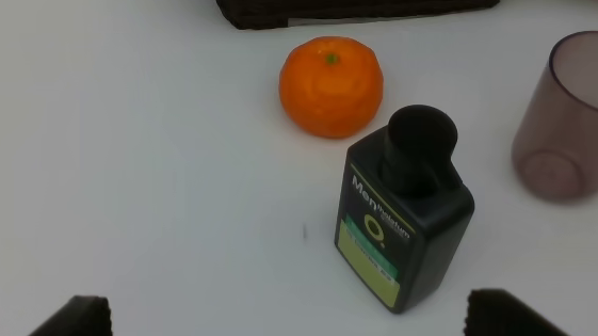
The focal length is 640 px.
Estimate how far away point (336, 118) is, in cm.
44.1
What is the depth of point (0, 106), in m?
0.481
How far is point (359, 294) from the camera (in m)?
0.395
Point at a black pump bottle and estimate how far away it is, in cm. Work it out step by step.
Position in the image: (402, 218)
Opposite edges: (360, 140), (451, 258)
Size in pixels = √((451 - 360)² + (258 - 140)²) = 149 px
True size ≈ 8.1 cm
Distance from the camera = focal length × true size / size in pixels = 640 × 8.1 / 149 = 34.8 cm
